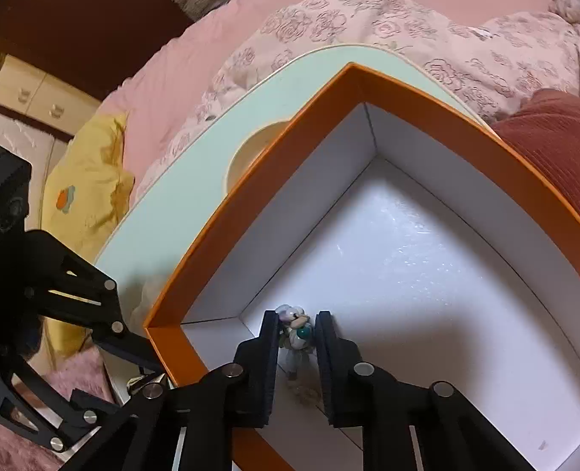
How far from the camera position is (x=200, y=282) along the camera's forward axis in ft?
0.350

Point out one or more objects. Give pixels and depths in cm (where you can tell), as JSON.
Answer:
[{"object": "orange box", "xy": [445, 109], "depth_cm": 6.4}, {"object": "pink floral quilt", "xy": [381, 23]}, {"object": "yellow cushion", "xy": [87, 189], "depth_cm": 44.9}]

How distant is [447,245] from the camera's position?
0.334ft

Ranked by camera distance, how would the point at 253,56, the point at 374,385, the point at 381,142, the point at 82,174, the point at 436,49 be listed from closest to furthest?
the point at 374,385, the point at 381,142, the point at 436,49, the point at 253,56, the point at 82,174

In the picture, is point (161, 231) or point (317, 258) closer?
point (317, 258)

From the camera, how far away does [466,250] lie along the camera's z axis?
3.85 inches

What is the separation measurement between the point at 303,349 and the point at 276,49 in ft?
0.859

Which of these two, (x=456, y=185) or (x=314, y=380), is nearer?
(x=456, y=185)

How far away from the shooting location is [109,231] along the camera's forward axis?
1.398 feet

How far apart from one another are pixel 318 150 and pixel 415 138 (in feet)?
0.133

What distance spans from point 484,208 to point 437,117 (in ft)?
0.139

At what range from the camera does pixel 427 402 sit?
58mm

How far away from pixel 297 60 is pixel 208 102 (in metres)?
0.210

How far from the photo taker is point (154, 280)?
6.86 inches

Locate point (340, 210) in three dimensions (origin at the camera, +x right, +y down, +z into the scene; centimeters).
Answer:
(2.6, -1.3, 13.1)

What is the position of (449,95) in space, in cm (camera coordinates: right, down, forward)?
(9.4, -8.6, 11.9)

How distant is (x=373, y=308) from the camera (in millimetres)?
112

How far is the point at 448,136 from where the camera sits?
7.3 cm
